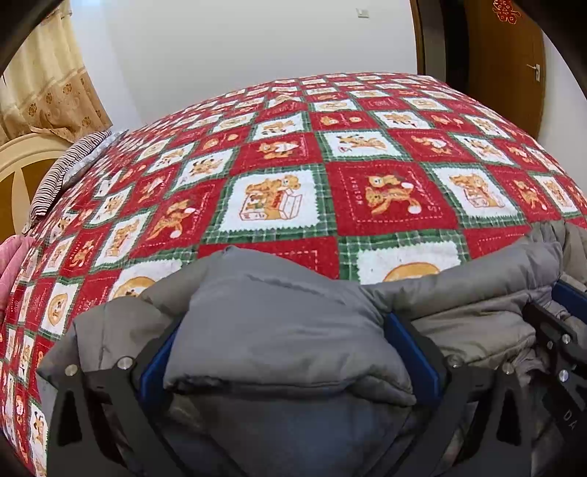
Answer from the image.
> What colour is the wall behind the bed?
The wall is a pale greyish white.
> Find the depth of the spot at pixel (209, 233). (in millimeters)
167 millimeters.
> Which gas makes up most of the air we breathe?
Nitrogen
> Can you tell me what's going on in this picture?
A bulky grey garment or cloth item with black straps and buckles lies in front of a bed covered with a red and white patchwork-style bedspread decorated with teddy bears, with a door and a curtain in the background.
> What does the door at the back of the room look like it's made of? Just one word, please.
Wood
